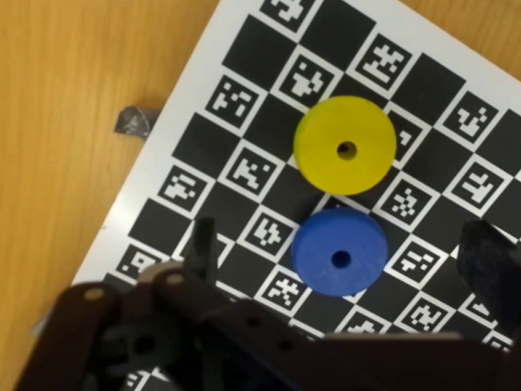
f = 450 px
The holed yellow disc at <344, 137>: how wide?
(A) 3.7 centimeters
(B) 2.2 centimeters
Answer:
(A)
